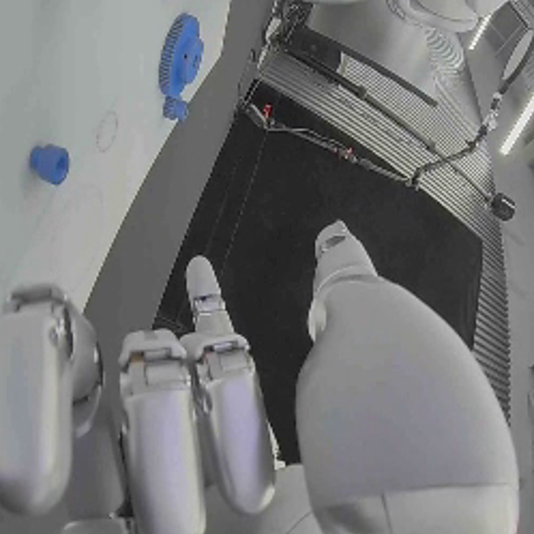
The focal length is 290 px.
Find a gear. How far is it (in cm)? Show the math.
Location: (181, 54)
Edge pixels: (172, 94), (191, 15)
Apparent size = sqrt((191 - 172)^2 + (94 - 15)^2) = 81 px
Physical size ≈ 5.9 cm
Depth = focal length * physical size / apparent size = 290 * 5.9 / 81 = 21.1 cm
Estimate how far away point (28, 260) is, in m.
0.12
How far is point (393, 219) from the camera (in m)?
1.14
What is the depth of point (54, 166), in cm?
9.0
